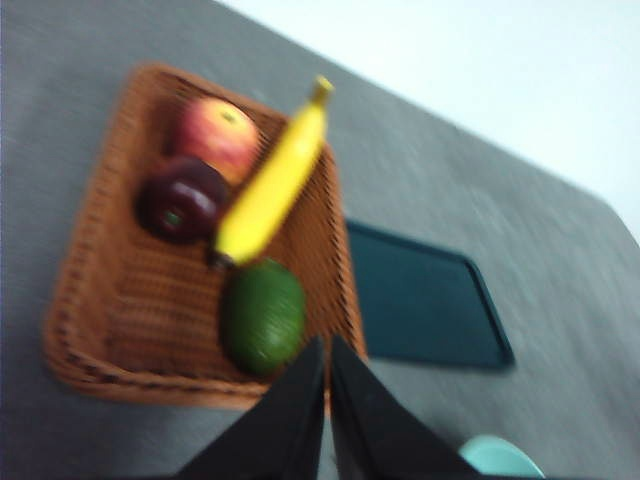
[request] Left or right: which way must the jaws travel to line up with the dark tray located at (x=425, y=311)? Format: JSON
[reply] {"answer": "right"}
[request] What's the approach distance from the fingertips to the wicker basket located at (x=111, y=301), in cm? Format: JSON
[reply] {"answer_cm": 15.8}
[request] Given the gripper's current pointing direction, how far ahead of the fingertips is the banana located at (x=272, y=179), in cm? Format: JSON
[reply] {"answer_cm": 27.5}
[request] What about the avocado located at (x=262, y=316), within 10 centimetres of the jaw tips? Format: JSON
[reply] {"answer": false}
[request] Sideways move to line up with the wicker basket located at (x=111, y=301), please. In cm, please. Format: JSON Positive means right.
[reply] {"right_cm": -14.1}
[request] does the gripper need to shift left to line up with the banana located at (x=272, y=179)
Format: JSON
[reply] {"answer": true}
